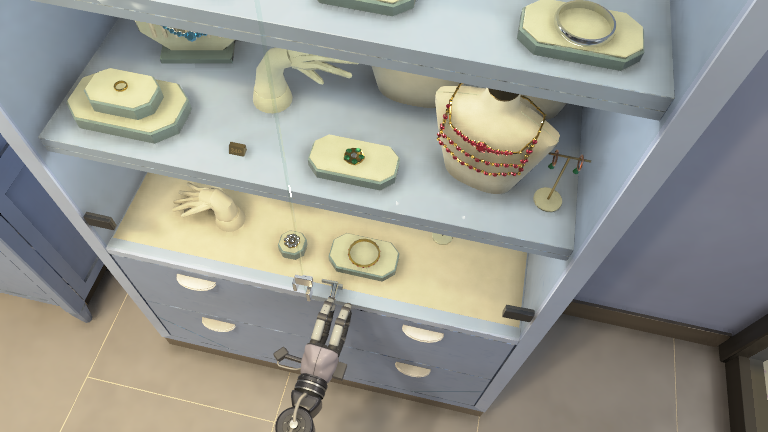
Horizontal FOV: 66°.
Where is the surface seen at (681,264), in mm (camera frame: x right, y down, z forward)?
(802, 131, 1608)

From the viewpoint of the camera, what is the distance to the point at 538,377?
1.869 m

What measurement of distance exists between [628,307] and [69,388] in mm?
1731

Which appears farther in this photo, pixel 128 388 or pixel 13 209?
pixel 128 388

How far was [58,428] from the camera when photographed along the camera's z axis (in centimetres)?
173.2

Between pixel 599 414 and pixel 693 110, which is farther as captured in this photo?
pixel 599 414

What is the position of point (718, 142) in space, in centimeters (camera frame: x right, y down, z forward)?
(67.9, -14.9, 121.0)

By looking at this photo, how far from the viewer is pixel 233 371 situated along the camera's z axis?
1839mm

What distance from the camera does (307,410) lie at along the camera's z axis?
1088 millimetres

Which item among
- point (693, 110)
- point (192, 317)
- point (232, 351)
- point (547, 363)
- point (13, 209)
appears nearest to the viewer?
point (693, 110)

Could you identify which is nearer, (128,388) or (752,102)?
(752,102)

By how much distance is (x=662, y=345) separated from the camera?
6.371 ft

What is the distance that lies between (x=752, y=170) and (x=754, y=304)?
0.627 m

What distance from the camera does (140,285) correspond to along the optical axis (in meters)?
1.463

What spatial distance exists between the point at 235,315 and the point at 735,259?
128.5 centimetres

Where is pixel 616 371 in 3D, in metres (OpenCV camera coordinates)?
(0.737, 0.493, 1.890)

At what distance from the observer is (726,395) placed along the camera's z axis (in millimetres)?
1865

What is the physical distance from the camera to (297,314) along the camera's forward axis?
1394mm

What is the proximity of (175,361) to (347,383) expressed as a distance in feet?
1.770

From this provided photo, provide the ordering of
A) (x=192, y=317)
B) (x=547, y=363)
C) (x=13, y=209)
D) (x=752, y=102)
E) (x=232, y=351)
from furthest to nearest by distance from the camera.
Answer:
(x=547, y=363) → (x=232, y=351) → (x=192, y=317) → (x=13, y=209) → (x=752, y=102)

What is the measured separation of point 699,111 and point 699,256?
1079mm

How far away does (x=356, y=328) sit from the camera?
138.6cm

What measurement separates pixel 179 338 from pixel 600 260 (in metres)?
1.321
